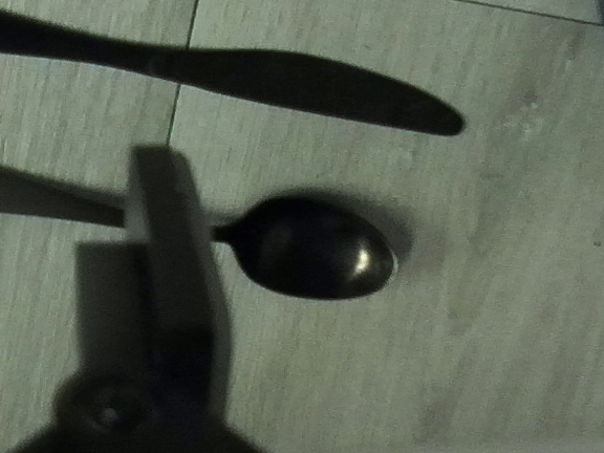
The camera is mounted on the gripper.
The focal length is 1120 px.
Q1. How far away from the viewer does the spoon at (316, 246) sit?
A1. The spoon at (316, 246) appears at a camera distance of 47.0 cm.

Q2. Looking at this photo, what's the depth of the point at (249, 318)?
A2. The distance between the lens and the point at (249, 318) is 47.5 cm.

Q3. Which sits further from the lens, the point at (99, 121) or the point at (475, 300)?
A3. Measured from the camera, the farther of the point at (475, 300) and the point at (99, 121) is the point at (475, 300).

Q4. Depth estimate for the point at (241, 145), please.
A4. From where the picture was taken, the point at (241, 145) is about 45.1 cm away.

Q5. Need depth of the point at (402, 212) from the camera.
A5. The distance between the lens and the point at (402, 212) is 48.1 cm.

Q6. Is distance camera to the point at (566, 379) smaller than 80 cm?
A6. Yes

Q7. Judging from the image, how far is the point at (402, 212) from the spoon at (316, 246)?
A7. The spoon at (316, 246) lies at a distance from the point at (402, 212) of about 3.9 cm.

